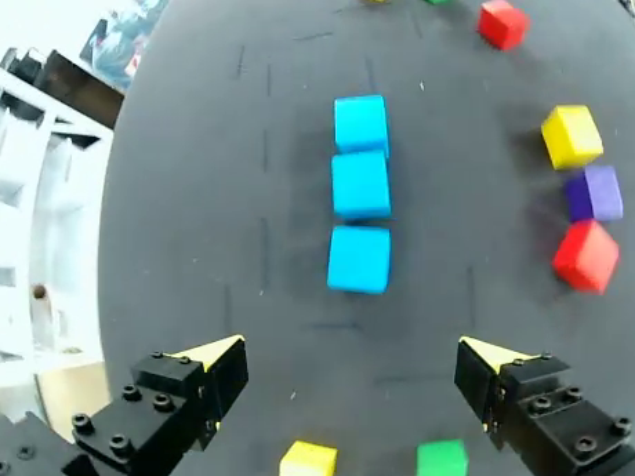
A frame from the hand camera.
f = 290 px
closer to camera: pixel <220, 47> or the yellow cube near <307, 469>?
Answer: The yellow cube near <307, 469>.
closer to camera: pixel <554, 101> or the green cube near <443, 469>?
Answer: The green cube near <443, 469>.
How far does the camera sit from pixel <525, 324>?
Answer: ~14.3 cm.
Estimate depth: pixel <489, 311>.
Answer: ~15.2 cm.
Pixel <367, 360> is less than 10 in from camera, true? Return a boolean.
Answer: True
